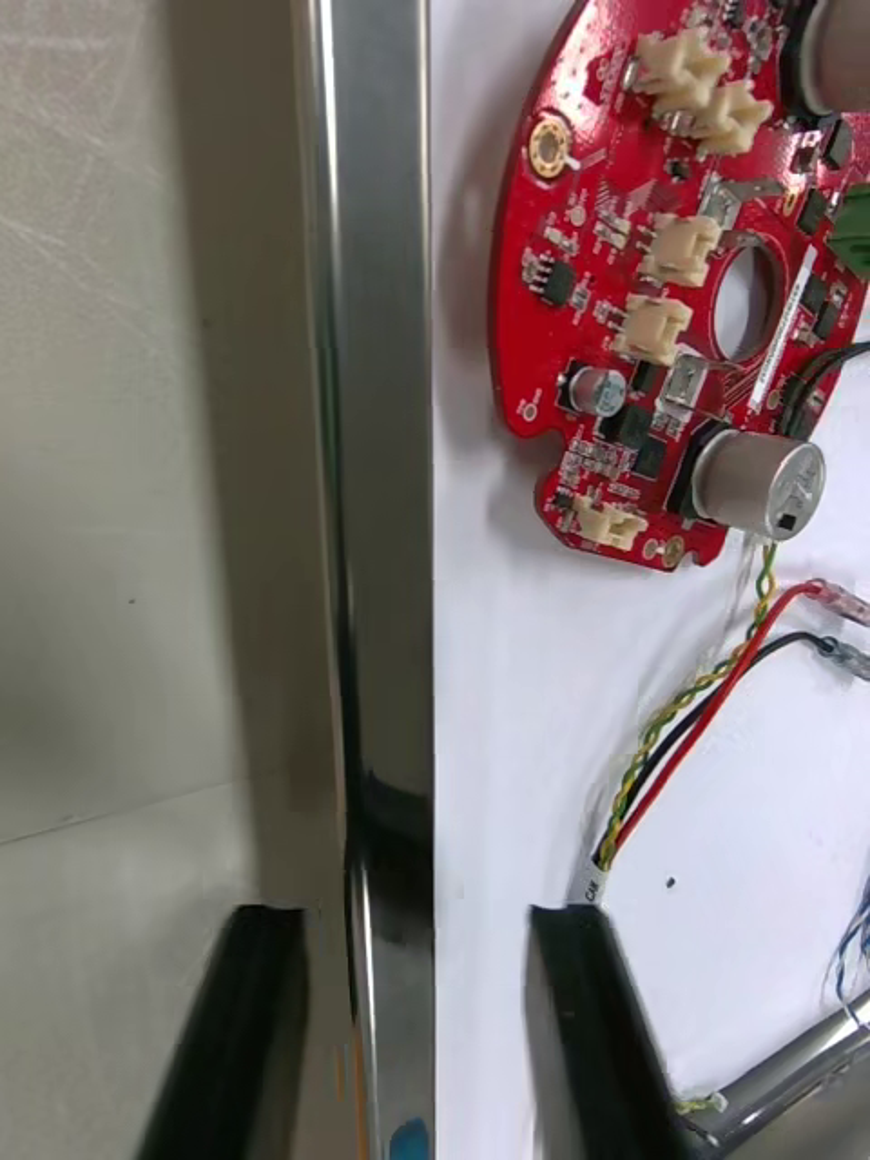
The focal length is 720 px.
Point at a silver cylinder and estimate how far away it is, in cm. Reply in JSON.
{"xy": [751, 481], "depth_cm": 11.5}
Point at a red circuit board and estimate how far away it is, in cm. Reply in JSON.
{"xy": [617, 158], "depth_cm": 9.7}
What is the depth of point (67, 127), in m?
0.075
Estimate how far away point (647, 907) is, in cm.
17.5
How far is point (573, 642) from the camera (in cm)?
13.5
